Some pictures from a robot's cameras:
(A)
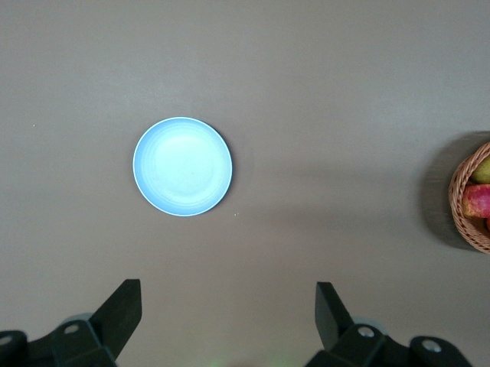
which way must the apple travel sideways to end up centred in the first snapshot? Left
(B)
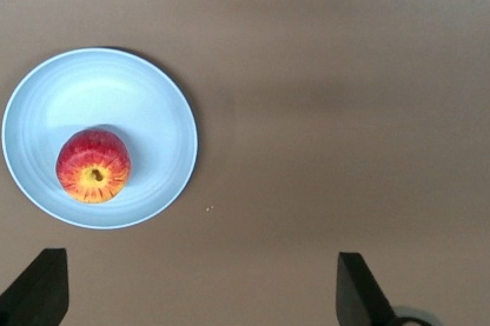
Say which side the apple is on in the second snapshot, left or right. Left
